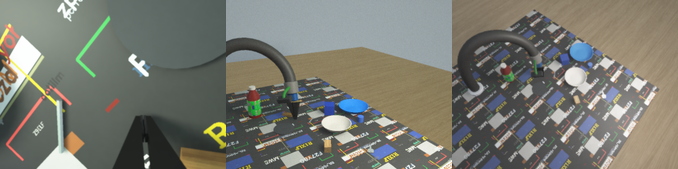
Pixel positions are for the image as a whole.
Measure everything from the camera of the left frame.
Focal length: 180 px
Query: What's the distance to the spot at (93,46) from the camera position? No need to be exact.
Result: Approx. 14 cm.
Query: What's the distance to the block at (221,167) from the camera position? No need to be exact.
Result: Approx. 12 cm.
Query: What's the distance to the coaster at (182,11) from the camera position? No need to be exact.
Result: Approx. 11 cm.
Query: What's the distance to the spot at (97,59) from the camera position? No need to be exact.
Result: Approx. 14 cm.
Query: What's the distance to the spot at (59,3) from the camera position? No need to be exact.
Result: Approx. 14 cm.
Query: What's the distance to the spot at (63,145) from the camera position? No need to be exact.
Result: Approx. 17 cm.
